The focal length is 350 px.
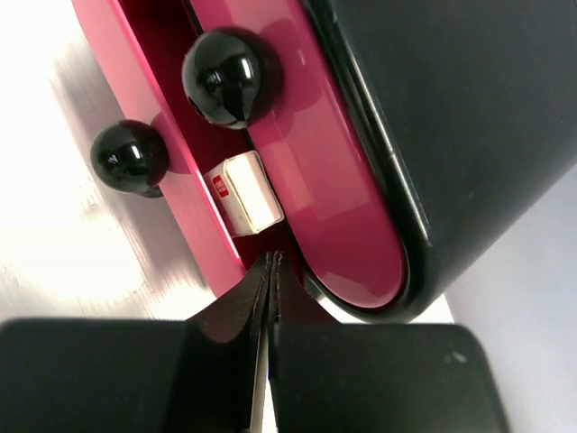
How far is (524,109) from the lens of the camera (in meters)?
0.14

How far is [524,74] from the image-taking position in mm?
144

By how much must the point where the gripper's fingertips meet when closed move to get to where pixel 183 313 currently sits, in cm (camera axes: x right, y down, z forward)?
(-6.5, 4.6, 9.0)

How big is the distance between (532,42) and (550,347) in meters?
0.29

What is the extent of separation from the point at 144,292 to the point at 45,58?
159 mm

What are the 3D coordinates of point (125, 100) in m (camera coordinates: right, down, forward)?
(-0.075, -0.055, 0.160)

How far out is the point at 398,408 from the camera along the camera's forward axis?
0.096 ft

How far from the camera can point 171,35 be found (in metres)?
0.14

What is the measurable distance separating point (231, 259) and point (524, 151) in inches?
4.87

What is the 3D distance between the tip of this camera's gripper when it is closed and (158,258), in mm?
119

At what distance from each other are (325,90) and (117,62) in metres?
0.10

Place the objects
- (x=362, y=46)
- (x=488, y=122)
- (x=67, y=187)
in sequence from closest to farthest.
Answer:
(x=362, y=46)
(x=488, y=122)
(x=67, y=187)

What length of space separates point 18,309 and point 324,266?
176mm

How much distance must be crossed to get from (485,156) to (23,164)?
0.24 meters

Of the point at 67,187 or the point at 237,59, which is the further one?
the point at 67,187

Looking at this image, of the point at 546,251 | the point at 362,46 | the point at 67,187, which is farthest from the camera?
the point at 546,251

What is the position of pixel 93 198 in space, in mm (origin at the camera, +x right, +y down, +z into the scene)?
(-123, -15, 221)

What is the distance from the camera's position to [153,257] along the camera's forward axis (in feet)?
0.77

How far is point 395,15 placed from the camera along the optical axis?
10.5 cm

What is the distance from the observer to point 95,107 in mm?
227

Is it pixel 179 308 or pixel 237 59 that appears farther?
pixel 179 308

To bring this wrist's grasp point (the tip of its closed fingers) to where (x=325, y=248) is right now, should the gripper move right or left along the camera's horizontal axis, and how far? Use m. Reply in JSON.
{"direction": "right", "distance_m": 0.020}

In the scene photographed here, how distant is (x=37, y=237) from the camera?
0.20 meters

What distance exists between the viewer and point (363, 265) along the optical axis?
0.12m

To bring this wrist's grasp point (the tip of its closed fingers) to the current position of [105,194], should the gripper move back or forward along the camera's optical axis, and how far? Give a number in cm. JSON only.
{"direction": "forward", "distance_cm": 7.5}

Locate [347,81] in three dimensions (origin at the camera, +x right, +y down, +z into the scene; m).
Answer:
(0.016, -0.038, 0.096)

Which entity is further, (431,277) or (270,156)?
(270,156)
